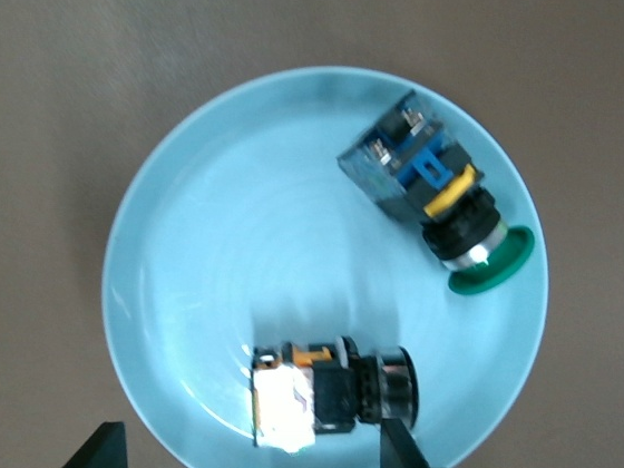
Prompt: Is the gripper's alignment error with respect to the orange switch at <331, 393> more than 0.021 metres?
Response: Yes.

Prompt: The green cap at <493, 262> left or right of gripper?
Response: Right.

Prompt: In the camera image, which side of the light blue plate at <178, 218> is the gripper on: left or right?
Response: Right.

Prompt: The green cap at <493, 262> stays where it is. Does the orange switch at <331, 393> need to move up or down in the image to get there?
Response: Up.

